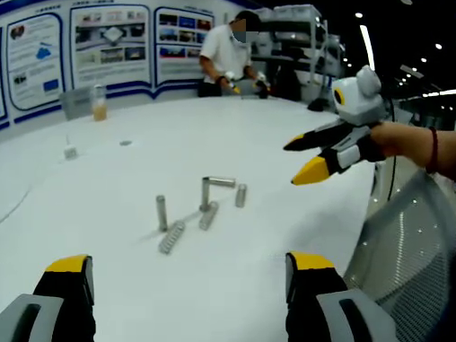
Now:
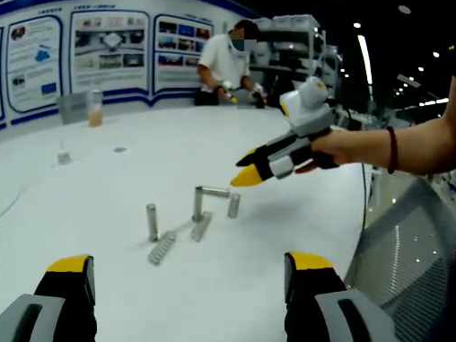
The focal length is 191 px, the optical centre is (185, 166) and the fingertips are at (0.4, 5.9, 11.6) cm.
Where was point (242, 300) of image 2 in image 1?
[249, 288]
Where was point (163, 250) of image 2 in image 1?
[172, 240]
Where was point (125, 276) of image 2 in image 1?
[135, 266]
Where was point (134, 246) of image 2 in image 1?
[143, 237]
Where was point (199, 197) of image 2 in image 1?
[206, 188]
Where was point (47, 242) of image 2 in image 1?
[55, 238]
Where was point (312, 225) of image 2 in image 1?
[318, 214]
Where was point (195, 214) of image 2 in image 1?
[202, 204]
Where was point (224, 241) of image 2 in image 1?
[231, 231]
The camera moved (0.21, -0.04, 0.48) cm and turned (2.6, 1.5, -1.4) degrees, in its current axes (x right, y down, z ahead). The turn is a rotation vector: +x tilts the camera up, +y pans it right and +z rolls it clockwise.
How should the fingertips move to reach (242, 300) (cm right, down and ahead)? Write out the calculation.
Same point in image 1: (249, 288)
Lens distortion: too large to triangulate
Estimated depth ≈ 16.6 cm
Right of the camera ≈ 6.3 cm
Down from the camera ≈ 14.7 cm
Offset = (right, down, depth) − fingertips = (6.3, 14.7, 16.6) − (0.4, 5.9, 11.6) = (5.9, 8.8, 5.0) cm
Between the fingers? no
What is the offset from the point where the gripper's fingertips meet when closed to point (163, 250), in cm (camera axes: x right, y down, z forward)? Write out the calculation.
Same point in image 1: (172, 240)
Lens distortion: small
Corrected for the turn = (172, 240) rotated by (-2.6, -1.5, 1.4) degrees = (165, 250)
Shift in x = 165 − 163 = 2 px, too small to triangulate
Estimated depth ≈ 23.3 cm
Right of the camera ≈ -2.9 cm
Down from the camera ≈ 11.1 cm
Offset = (right, down, depth) − fingertips = (-2.9, 11.1, 23.3) − (0.4, 5.9, 11.6) = (-3.3, 5.2, 11.7) cm
Between the fingers? no
